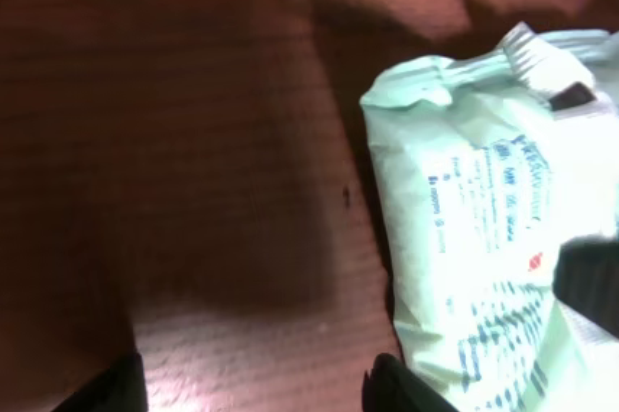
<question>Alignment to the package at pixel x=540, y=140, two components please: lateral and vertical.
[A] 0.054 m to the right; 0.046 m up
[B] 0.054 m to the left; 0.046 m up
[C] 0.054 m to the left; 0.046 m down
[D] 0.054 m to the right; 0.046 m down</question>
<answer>A</answer>
